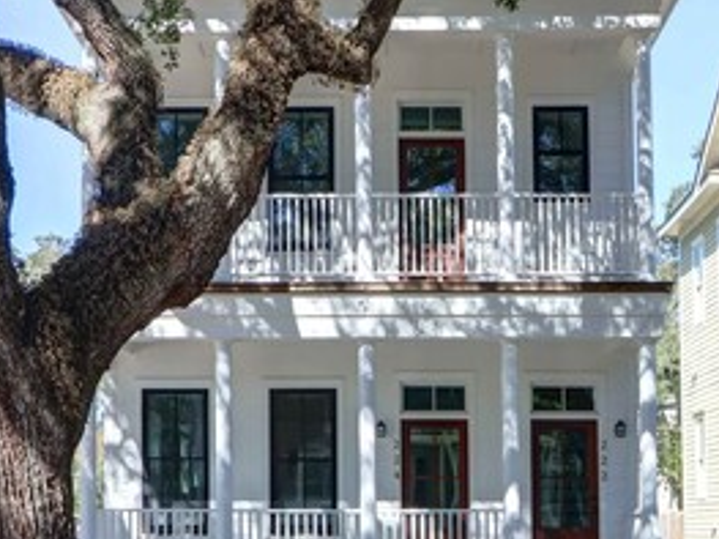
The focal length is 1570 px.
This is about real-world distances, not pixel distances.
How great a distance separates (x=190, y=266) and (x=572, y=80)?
34.1 feet

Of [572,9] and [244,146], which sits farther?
[572,9]

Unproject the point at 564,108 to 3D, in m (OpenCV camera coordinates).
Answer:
(2.66, -2.09, 20.36)

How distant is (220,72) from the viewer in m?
18.6

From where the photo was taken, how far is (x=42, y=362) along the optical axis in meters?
10.4

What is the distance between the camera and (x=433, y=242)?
63.2 ft

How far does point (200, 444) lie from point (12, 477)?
9954 mm

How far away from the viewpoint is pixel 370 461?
701 inches

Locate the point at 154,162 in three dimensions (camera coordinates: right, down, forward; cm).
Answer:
(-149, -77, 1136)

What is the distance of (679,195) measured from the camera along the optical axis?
62779 mm

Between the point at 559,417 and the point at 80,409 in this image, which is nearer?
the point at 80,409

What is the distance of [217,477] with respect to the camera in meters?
17.9

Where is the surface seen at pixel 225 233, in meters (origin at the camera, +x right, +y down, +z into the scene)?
(-0.95, -0.25, 11.12)

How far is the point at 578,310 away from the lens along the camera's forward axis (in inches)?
709

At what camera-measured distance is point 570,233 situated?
1890cm

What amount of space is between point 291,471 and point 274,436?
506 millimetres

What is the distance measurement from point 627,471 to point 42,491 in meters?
10.9

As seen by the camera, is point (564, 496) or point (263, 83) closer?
point (263, 83)

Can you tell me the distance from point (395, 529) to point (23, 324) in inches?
370

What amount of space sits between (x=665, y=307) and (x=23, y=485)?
9.77m

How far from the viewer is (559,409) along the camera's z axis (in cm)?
2014
